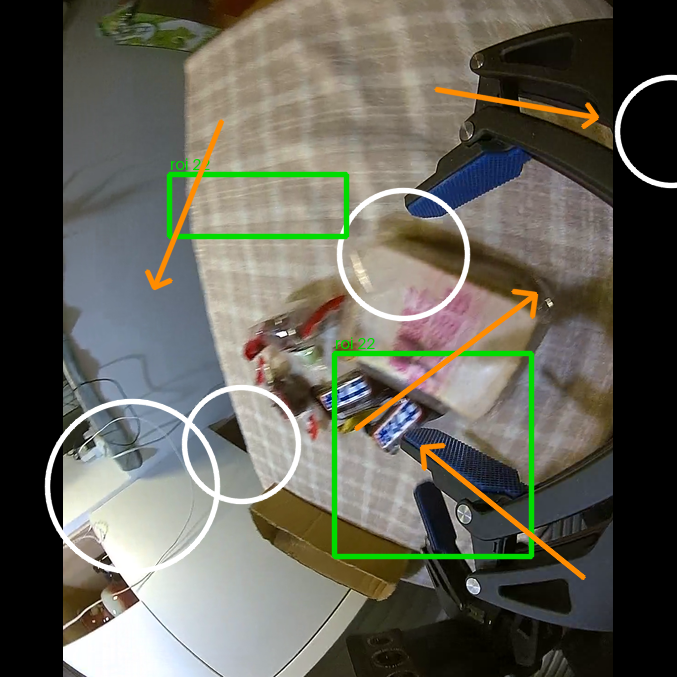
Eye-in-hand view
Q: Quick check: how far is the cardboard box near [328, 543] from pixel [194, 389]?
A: 61.2 centimeters.
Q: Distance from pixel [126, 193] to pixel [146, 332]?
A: 34.1 centimeters.
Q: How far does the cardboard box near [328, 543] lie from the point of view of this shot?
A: 32.3 centimeters.
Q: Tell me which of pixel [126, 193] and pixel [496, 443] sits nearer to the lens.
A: Pixel [496, 443].
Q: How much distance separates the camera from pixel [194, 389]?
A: 75.8 centimeters.
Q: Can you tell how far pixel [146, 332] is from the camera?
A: 58.9 centimeters.
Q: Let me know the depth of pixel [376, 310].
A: 16.0 centimeters.
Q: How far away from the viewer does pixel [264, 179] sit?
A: 19.5 centimeters.
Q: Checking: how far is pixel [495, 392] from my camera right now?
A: 14.1 centimeters.
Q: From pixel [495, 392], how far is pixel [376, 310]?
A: 8.4 centimeters.
